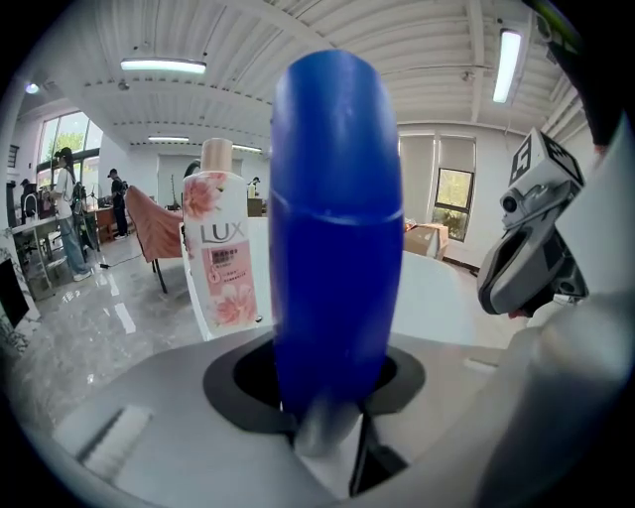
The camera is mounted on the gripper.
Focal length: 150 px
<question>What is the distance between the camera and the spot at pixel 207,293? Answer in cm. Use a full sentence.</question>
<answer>The distance from the camera to the spot at pixel 207,293 is 13.7 centimeters.</answer>
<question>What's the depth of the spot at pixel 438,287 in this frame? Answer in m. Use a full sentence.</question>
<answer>The distance between the lens and the spot at pixel 438,287 is 0.514 meters.</answer>
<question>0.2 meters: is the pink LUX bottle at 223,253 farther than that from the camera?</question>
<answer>no</answer>
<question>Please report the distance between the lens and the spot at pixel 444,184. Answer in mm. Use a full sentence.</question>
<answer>The range from the camera to the spot at pixel 444,184 is 2401 millimeters.</answer>
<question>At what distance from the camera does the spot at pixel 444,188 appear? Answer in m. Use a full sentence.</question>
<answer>The estimated depth of the spot at pixel 444,188 from the camera is 2.423 meters.</answer>
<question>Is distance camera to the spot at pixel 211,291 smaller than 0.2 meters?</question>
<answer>yes</answer>
